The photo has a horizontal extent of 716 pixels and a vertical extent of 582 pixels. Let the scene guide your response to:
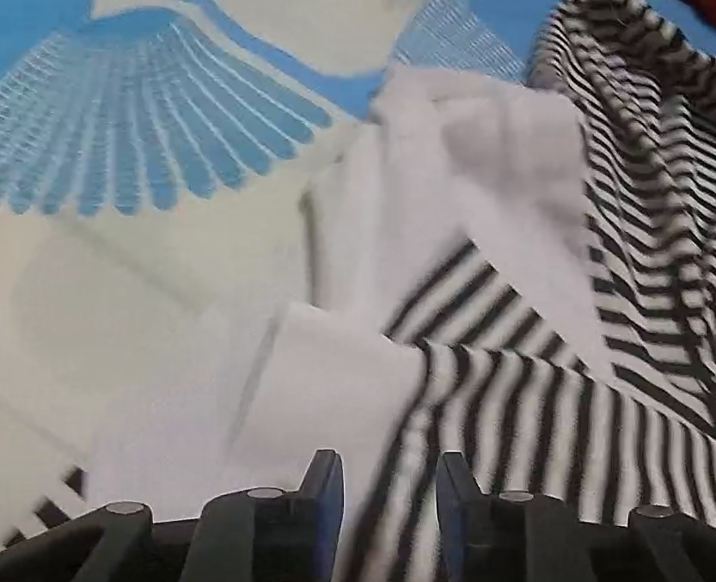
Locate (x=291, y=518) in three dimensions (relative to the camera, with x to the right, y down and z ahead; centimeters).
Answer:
(-1.1, 3.8, 10.1)

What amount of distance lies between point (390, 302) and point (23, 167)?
171 mm

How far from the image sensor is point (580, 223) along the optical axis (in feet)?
1.015

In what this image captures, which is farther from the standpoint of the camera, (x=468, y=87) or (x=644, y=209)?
(x=644, y=209)

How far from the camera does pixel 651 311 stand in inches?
12.30

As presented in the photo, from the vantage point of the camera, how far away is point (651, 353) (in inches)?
11.86

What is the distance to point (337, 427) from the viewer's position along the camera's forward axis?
8.80 inches

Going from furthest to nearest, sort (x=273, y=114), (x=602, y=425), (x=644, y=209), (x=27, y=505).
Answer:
(x=644, y=209) → (x=273, y=114) → (x=602, y=425) → (x=27, y=505)

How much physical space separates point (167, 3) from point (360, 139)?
143 millimetres

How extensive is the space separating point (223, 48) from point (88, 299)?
15.6 centimetres

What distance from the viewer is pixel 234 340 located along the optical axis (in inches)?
9.60

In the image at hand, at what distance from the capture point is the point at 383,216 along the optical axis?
268mm

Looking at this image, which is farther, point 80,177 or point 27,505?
point 80,177

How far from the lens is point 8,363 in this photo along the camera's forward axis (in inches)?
8.27

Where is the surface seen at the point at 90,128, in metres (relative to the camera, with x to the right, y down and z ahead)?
(-0.123, -0.075, 0.268)

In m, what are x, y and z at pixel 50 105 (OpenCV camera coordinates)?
(-0.145, -0.088, 0.266)

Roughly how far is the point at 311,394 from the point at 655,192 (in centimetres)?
25.9

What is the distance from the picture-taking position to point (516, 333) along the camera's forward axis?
0.916 ft

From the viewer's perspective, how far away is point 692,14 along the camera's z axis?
1.856 feet

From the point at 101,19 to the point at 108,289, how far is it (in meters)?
0.160

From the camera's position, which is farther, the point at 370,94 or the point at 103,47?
the point at 370,94

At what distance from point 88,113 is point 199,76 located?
6.0 cm

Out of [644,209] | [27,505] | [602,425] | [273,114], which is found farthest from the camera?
[644,209]
